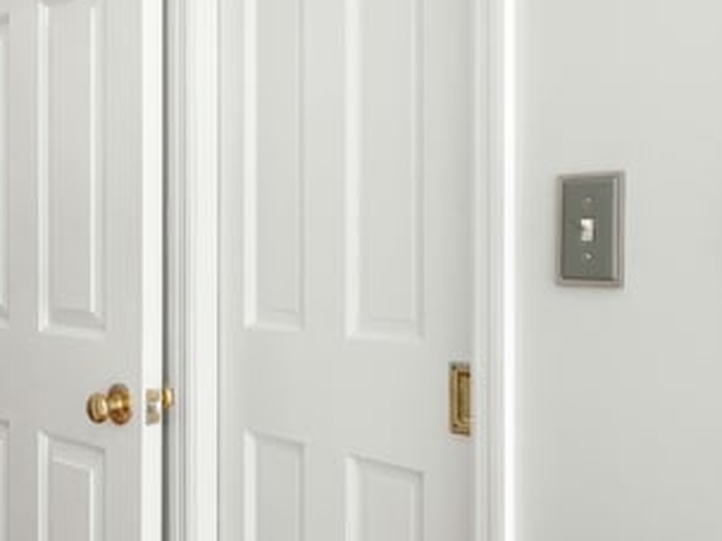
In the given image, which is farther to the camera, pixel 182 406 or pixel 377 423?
pixel 182 406

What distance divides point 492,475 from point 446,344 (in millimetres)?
186

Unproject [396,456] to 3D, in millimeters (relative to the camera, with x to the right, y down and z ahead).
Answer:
(51, 254, 1242)

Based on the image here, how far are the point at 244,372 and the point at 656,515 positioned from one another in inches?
29.2

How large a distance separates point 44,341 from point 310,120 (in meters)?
0.68

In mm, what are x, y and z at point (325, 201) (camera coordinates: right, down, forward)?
(-50, -101, 1321)

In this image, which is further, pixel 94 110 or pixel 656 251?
pixel 94 110

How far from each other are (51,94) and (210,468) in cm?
72

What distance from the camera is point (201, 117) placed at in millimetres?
1463

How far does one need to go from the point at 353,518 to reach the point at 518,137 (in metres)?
0.61

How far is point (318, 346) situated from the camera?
4.42 ft

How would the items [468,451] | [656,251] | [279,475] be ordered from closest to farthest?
[656,251], [468,451], [279,475]

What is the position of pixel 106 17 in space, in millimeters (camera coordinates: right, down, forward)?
(-412, -412, 1497)

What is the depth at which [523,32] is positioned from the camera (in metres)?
1.03

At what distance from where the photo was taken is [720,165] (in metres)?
0.86

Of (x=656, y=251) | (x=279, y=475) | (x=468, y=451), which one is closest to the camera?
(x=656, y=251)

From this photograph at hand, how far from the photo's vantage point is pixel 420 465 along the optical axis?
121 centimetres

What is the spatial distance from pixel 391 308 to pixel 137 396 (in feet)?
1.53

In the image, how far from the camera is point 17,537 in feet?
5.76

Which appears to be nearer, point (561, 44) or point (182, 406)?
point (561, 44)

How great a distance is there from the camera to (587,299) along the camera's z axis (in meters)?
0.98

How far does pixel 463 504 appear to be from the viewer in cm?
115

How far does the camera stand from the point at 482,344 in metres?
1.07
